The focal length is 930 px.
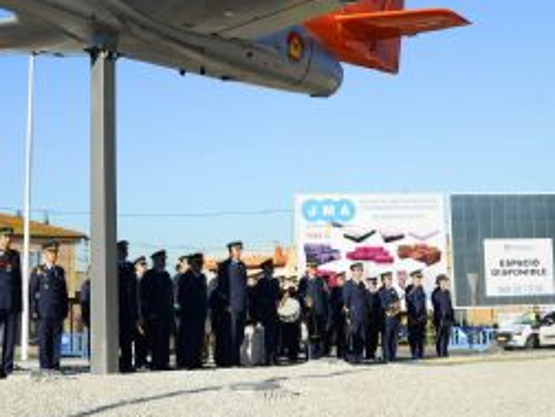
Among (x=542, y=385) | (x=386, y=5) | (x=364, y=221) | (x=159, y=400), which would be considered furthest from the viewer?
(x=364, y=221)

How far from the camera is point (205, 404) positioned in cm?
855

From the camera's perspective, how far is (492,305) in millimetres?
41412

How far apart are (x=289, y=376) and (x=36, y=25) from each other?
600 centimetres

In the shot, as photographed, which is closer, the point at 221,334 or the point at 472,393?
the point at 472,393

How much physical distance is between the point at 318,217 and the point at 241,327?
23195 millimetres

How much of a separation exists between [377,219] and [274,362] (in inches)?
900

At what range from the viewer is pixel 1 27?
13.8m

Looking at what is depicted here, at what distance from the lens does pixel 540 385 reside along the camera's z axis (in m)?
11.4

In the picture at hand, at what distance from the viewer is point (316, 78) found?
51.1 ft

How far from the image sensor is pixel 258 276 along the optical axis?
15.8 metres

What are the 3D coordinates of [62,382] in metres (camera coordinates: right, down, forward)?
(-2.31, 1.86, 9.96)

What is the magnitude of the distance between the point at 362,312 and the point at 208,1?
8308mm

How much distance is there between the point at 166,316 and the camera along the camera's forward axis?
538 inches

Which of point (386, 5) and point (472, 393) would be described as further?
point (386, 5)

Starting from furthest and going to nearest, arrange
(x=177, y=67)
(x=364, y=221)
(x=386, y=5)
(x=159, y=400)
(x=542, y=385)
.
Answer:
(x=364, y=221)
(x=386, y=5)
(x=177, y=67)
(x=542, y=385)
(x=159, y=400)

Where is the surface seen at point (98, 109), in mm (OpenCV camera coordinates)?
(-2321, -1281, 11896)

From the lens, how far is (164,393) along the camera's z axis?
30.5 feet

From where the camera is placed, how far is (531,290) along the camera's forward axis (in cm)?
4206

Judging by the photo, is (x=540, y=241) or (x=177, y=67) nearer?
(x=177, y=67)

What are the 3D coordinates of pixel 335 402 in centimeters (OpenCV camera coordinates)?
(55, 185, 910)

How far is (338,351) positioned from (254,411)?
10781 millimetres

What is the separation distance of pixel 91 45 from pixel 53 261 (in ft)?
9.84
